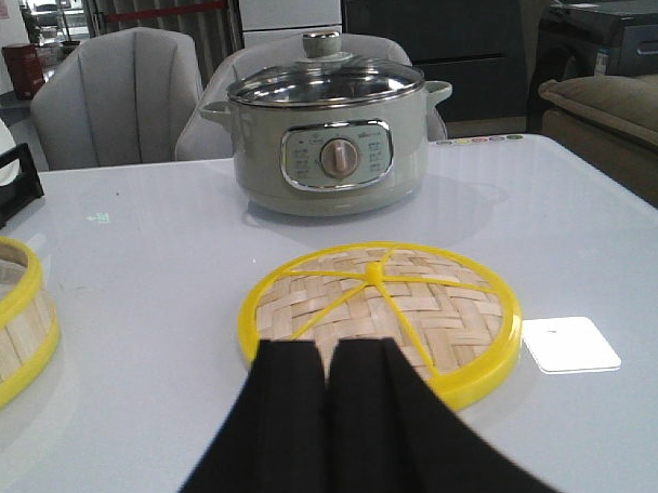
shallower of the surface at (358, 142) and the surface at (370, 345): The surface at (370, 345)
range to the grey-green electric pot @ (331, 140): 21.9 in
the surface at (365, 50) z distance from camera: 40.1 in
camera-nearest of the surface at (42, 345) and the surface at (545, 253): The surface at (42, 345)
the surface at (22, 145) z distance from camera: 28.7 in
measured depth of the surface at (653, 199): 48.6 in
